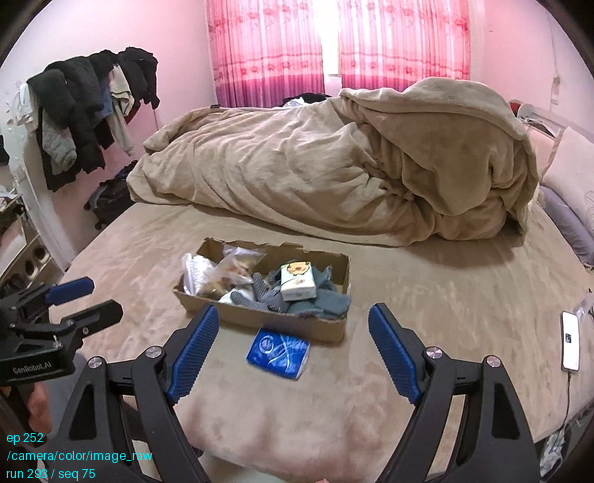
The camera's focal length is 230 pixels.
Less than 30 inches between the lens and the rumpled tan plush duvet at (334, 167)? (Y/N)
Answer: Y
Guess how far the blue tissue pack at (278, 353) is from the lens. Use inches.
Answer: 11.0
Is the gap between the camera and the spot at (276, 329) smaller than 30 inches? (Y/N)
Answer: Y
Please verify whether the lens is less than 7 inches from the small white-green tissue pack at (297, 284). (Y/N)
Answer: N
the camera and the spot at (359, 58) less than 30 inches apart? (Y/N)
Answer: N
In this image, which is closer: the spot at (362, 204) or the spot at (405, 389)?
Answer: spot at (405, 389)
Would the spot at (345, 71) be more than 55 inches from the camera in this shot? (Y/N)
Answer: Y
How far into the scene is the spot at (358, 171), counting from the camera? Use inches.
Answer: 16.9
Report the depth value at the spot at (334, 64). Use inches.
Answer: 79.7
